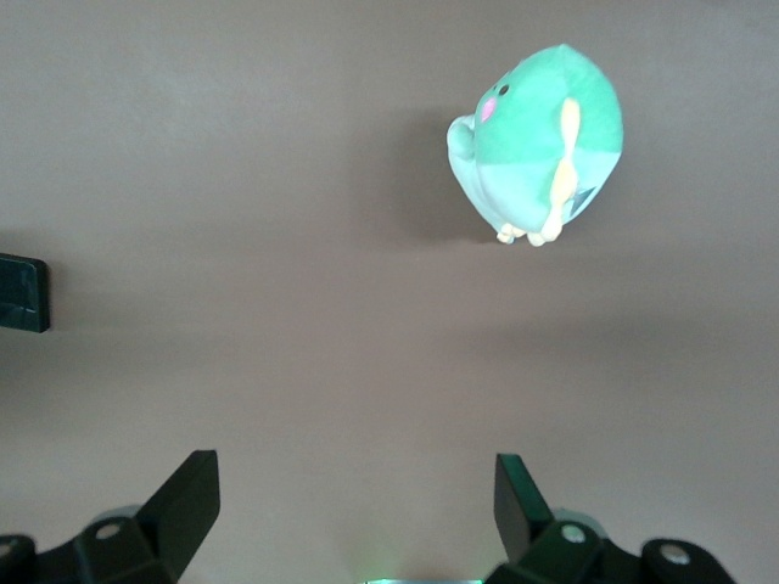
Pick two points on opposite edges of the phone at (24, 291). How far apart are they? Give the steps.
Real span ~ 8.3 cm
Edges: (24, 258), (24, 330)
Span in the image = 330 - 258 = 72 px
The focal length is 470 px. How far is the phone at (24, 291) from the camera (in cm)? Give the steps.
Distance = focal length * real span / span in the image = 470 * 8.3 / 72 = 54.2 cm
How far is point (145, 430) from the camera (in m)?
0.578
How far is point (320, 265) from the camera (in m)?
0.516
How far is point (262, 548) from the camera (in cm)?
62.3
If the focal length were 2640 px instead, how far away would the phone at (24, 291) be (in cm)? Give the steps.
Distance = focal length * real span / span in the image = 2640 * 8.3 / 72 = 304.3 cm
